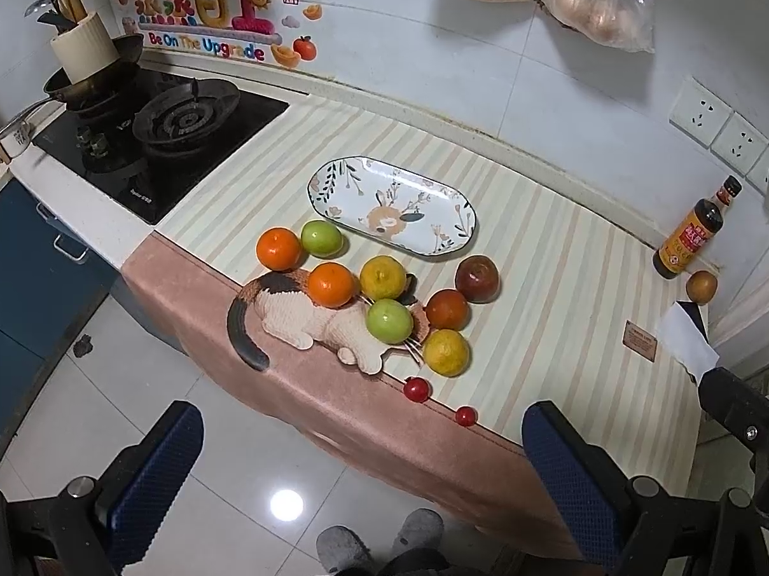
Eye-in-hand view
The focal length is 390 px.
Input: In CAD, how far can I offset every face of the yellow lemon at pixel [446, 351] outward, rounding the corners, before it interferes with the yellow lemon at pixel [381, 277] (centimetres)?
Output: Roughly 7.1 centimetres
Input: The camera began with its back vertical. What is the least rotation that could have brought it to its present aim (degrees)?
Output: Roughly 60°
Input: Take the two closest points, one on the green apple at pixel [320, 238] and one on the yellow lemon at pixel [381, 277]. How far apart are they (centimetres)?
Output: Roughly 5.6 centimetres
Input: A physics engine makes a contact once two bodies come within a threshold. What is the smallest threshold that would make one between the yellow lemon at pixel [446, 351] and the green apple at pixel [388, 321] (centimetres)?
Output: Roughly 2.3 centimetres
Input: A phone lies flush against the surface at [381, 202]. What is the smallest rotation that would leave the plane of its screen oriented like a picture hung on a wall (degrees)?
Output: Roughly 89°
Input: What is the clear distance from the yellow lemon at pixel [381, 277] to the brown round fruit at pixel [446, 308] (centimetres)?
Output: Roughly 3.9 centimetres
